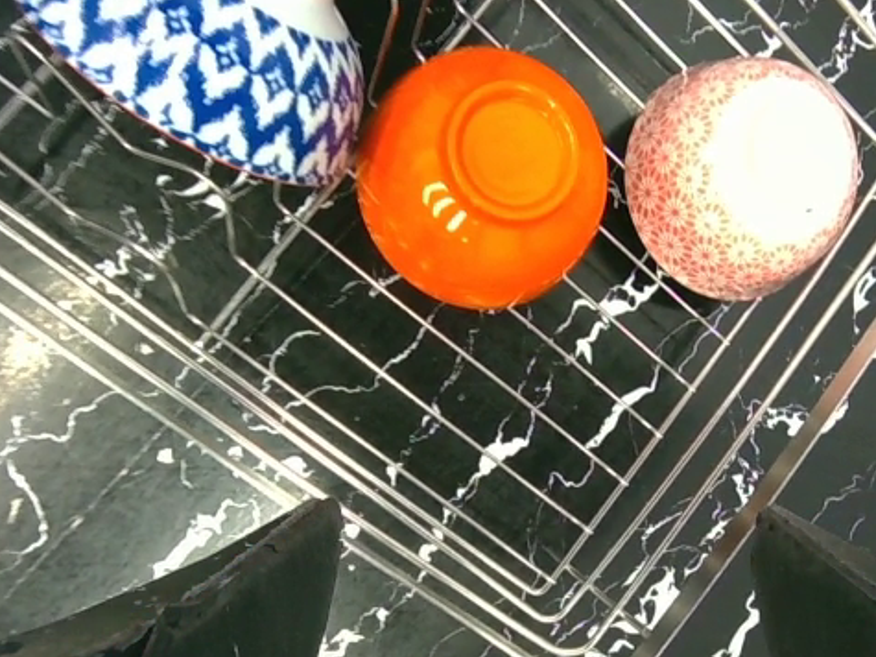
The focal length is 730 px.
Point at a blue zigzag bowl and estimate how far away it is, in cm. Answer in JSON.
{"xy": [242, 69], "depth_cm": 21.9}
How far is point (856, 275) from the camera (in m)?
0.411
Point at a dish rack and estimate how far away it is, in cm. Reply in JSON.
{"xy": [543, 465], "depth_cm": 37.5}
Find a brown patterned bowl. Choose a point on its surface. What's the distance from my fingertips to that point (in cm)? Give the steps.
Where the fingertips would meet: at (539, 523), depth ≈ 14.9 cm
Brown patterned bowl: at (744, 163), depth ≈ 30.6 cm
Forward = object depth − fingertip depth = 30.6 − 14.9 = 15.7 cm
Right of the fingertips ≈ 8.5 cm
Down from the fingertips ≈ -13.2 cm
Total distance = √(forward² + right² + down²) = √(15.7² + 8.5² + (-13.2)²) = 22.2 cm
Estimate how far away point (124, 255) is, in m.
0.317
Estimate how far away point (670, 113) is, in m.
0.322
